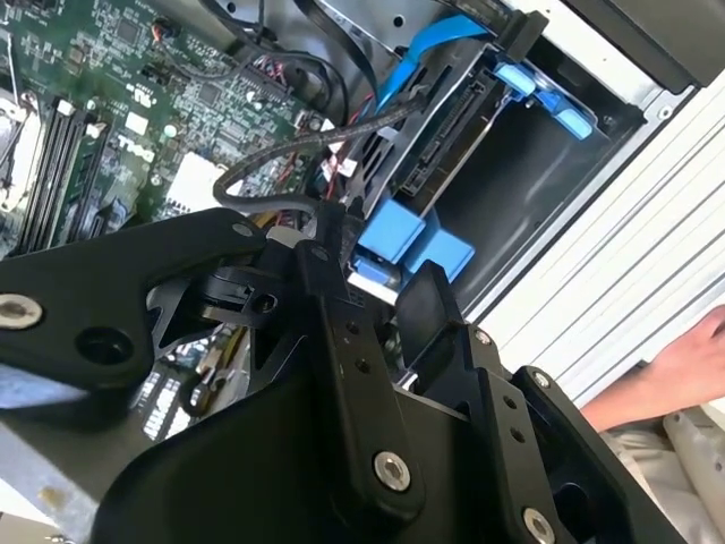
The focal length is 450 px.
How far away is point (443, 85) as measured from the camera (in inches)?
7.47

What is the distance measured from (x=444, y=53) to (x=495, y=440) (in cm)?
17.2

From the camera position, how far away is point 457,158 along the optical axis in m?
0.20

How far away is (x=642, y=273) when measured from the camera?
0.40 metres

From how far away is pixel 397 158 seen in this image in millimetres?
208

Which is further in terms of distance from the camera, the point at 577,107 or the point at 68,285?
the point at 577,107

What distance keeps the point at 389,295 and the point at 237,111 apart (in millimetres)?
180

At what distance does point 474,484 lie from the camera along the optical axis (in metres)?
0.08

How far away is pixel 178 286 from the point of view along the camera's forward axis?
95 millimetres

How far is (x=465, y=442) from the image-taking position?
8.9 cm

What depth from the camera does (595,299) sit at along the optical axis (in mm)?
412

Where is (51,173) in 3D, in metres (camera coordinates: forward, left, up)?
(0.323, 0.225, 0.070)

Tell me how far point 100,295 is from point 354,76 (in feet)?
0.91

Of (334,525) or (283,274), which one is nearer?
(334,525)

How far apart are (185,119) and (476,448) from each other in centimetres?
30.6

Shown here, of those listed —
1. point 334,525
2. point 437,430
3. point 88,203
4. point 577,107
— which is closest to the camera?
point 334,525

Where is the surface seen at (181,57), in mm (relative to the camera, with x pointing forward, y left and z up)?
(295, 119, 141)

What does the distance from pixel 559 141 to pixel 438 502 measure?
0.20 metres

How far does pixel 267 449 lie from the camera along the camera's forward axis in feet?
0.22

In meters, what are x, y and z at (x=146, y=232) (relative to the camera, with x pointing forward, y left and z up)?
(0.091, 0.044, 0.008)

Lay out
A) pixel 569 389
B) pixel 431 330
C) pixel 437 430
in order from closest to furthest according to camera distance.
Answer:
pixel 437 430 < pixel 431 330 < pixel 569 389

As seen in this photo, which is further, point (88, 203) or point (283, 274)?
point (88, 203)

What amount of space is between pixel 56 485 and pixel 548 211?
0.661ft
